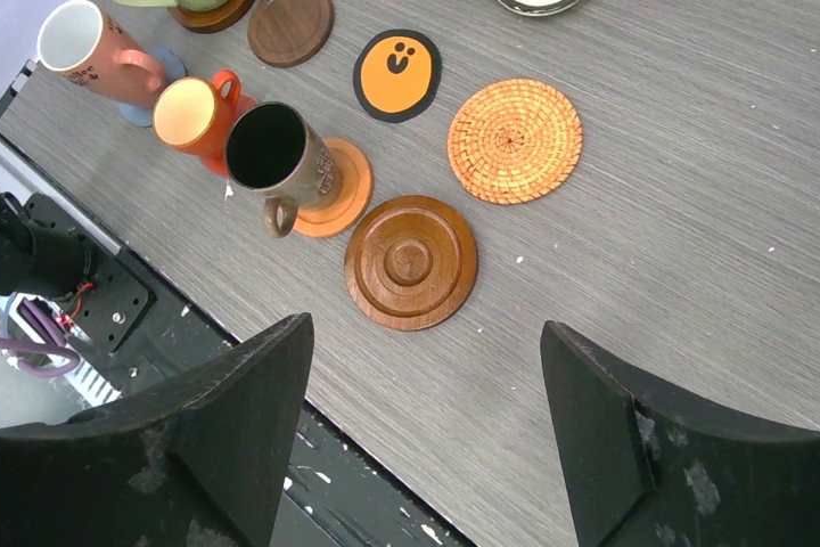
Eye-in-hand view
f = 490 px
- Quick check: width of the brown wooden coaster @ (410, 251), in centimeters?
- approx. 11.0 cm
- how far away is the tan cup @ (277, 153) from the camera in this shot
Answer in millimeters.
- approx. 384 mm
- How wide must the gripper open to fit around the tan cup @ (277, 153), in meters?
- approx. 0.065 m
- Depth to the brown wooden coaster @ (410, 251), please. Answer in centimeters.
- approx. 39.6 cm
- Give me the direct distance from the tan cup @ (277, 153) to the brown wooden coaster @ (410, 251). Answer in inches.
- approx. 5.1 in
